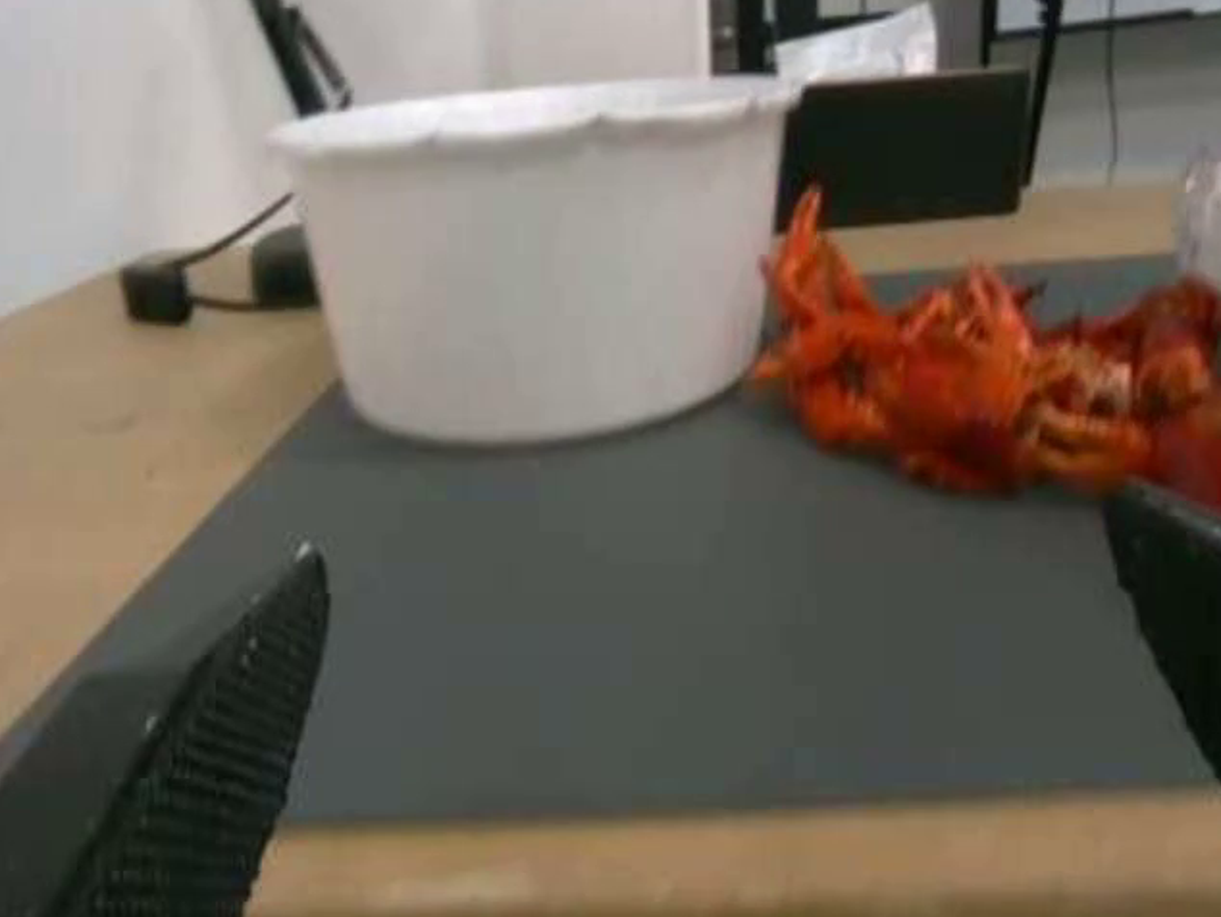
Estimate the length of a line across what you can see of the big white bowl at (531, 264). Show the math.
Actual size ≈ 17.4 cm
Edges: (320, 282), (768, 245)
Size in the image = √((768 - 320)² + (282 - 245)²) = 450 px
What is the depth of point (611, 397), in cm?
34.7
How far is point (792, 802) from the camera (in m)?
0.18
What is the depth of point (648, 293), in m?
0.34
